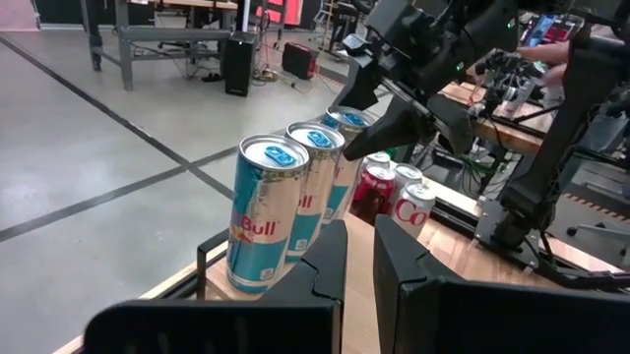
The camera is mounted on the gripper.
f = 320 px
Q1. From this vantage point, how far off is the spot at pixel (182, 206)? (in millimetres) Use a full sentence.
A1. The camera sees the spot at pixel (182, 206) at a depth of 1854 millimetres.

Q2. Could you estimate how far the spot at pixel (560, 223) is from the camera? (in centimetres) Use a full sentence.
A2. The spot at pixel (560, 223) appears at a camera distance of 252.3 centimetres.

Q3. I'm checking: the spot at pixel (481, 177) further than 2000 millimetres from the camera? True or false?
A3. true

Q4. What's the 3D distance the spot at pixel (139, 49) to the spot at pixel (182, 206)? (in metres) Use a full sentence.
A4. Taking depth into account, the spot at pixel (139, 49) and the spot at pixel (182, 206) are 2.354 metres apart.

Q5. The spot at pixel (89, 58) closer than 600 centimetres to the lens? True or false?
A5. true

